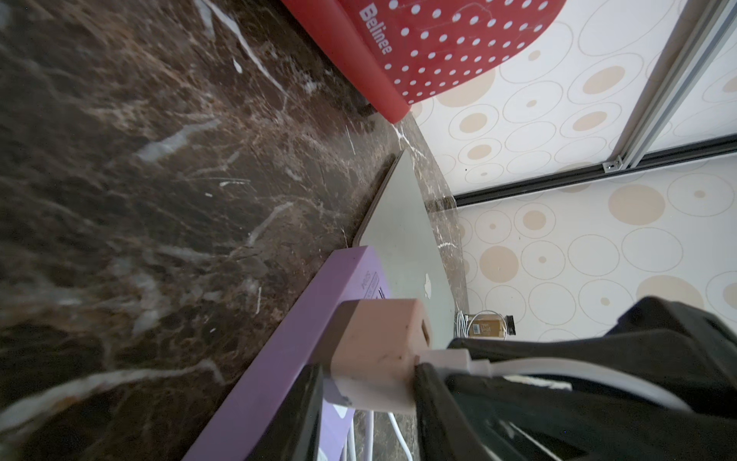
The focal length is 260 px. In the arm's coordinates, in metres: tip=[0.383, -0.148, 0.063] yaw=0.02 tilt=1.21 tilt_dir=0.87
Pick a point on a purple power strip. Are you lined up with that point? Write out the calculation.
Purple power strip: pixel (349, 277)
Where the gripper would land, going straight down: (365, 376)
Gap right in the image ≈ 0.036 m, ignoring height (the point only appears left of the landing spot because of the viewpoint)
Gap up in the image ≈ 0.040 m
Image right, in the arm's axes = (cos(yaw), sin(yaw)) = (cos(0.02), sin(0.02)) = (1.000, 0.020)
Image up, in the arm's axes = (-sin(yaw), cos(yaw)) = (-0.020, 1.000)
Move = gap right × image right + gap up × image up = 0.036 × (1.000, 0.020) + 0.040 × (-0.020, 1.000) = (0.035, 0.041) m
Goal = tip + move = (0.383, -0.148) + (0.035, 0.041) = (0.418, -0.107) m
Length of the move = √(0.035² + 0.041²) = 0.054 m
Lined up (within 0.02 m)? 0.054 ≥ 0.02, so no
